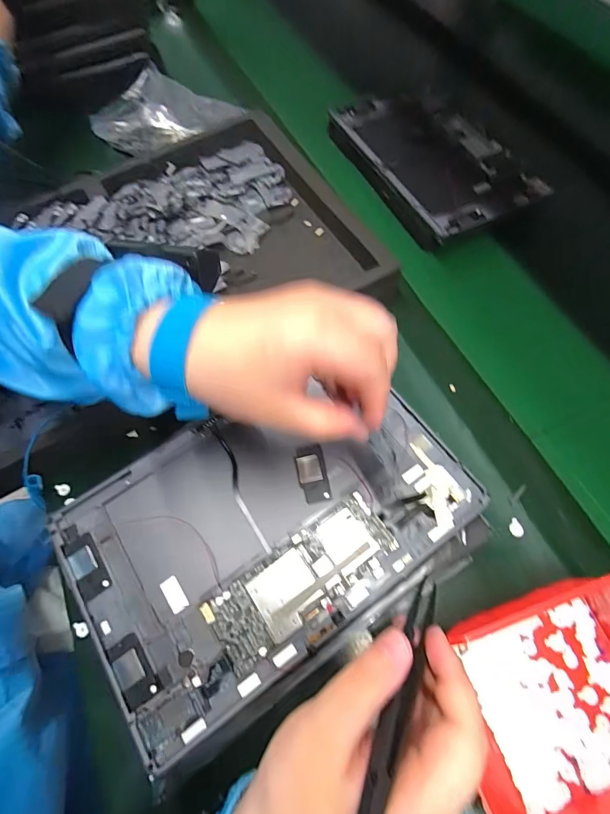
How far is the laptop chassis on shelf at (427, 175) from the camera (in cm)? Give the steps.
Opposite edges: (330, 113), (552, 191)
Actual size ≈ 28.1 cm
Apparent size = √((552 - 330)² + (191 - 113)²) = 235 px
Focal length ≈ 400 px
Depth = focal length × actual size / apparent size = 400 × 28.1 / 235 = 47.8 cm
